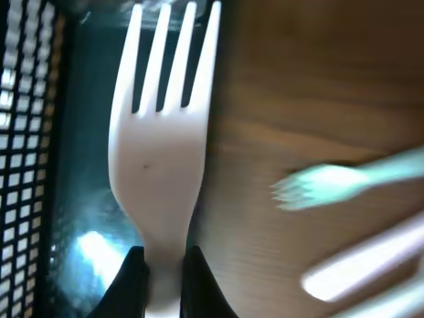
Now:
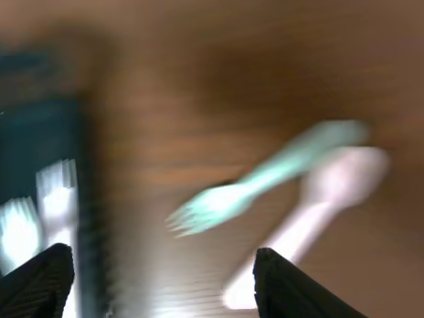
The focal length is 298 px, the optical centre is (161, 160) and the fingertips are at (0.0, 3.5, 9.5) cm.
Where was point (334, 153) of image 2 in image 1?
out of view
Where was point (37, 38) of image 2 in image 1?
out of view
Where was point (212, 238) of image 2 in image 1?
[309, 218]
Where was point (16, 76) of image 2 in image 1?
out of view
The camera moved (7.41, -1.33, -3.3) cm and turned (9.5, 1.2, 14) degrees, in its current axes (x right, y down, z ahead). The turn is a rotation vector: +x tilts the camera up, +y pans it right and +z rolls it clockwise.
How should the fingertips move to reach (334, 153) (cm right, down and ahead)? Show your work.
Same point in image 1: out of view, so can't triangulate
Estimated depth ≈ 24.1 cm
Right of the camera ≈ 14.2 cm
Down from the camera ≈ -0.6 cm
From the fingertips = (right, down, depth) − fingertips = (14.2, -0.6, 24.1) − (0.0, 3.5, 9.5) = (14.2, -4.1, 14.6) cm
If I closed now, would that point be between the fingertips? no
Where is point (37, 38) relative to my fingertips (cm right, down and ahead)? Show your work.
Same point in image 1: out of view, so can't triangulate
Estimated depth ≈ 27.8 cm
Right of the camera ≈ -11.7 cm
Down from the camera ≈ -11.5 cm
From the fingertips = (right, down, depth) − fingertips = (-11.7, -11.5, 27.8) − (0.0, 3.5, 9.5) = (-11.7, -15.0, 18.3) cm
If I closed now, would that point be between the fingertips? no
